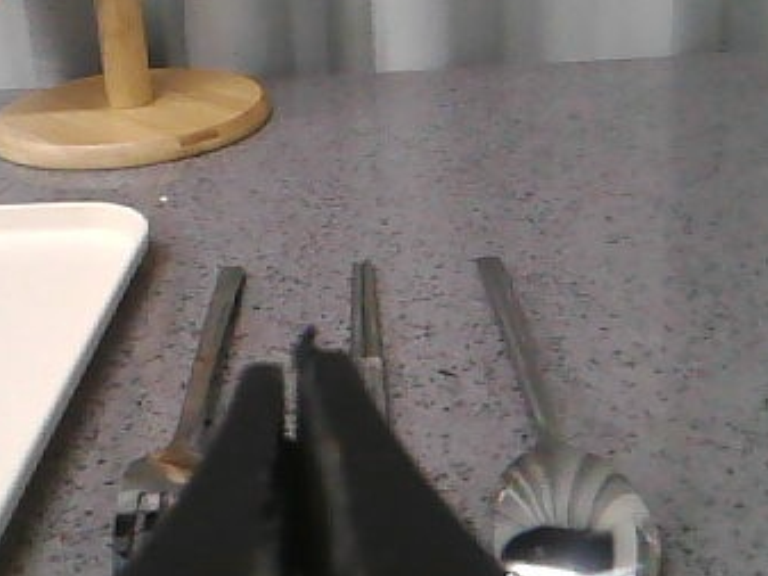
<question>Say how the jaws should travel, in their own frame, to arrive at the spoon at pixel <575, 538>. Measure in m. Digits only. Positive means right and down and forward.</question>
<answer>[0.062, 0.102, 0.107]</answer>
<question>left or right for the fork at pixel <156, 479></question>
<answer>left</answer>
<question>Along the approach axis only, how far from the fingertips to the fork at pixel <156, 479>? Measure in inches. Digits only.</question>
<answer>5.1</answer>
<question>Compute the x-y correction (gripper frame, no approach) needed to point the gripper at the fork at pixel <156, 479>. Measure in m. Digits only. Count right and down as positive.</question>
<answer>[-0.034, 0.105]</answer>
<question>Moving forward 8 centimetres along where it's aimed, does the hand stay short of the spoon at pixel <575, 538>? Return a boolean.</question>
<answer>true</answer>
